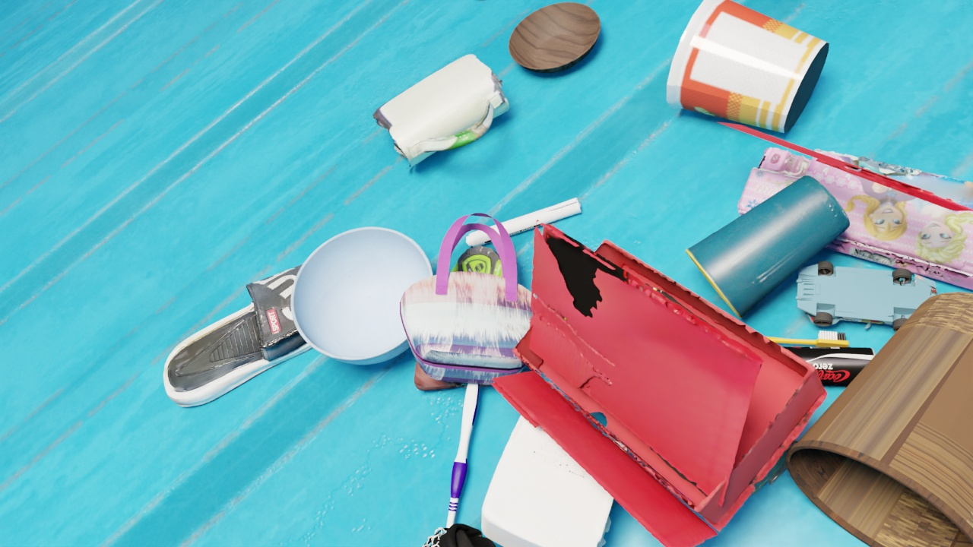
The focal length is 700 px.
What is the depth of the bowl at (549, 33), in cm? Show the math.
Edge pixels: (509, 37), (598, 37)
Actual size: about 11.4 cm
Size in pixels = 598 - 509 = 89 px
Distance from the camera = focal length * actual size / size in pixels = 700 * 11.4 / 89 = 89.7 cm
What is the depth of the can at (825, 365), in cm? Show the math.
Edge pixels: (787, 349), (873, 350)
Actual size: about 7.2 cm
Size in pixels = sqrt((873 - 787)^2 + (350 - 349)^2) = 86 px
Distance from the camera = focal length * actual size / size in pixels = 700 * 7.2 / 86 = 58.6 cm
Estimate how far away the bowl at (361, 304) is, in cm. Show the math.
Edge pixels: (297, 273), (432, 272)
Actual size: about 14.3 cm
Size in pixels = sqrt((432 - 297)^2 + (273 - 272)^2) = 135 px
Distance from the camera = focal length * actual size / size in pixels = 700 * 14.3 / 135 = 74.1 cm
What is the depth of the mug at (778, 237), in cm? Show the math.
Edge pixels: (711, 285), (831, 195)
Actual size: about 13.4 cm
Size in pixels = sqrt((831 - 711)^2 + (285 - 195)^2) = 150 px
Distance from the camera = focal length * actual size / size in pixels = 700 * 13.4 / 150 = 62.5 cm
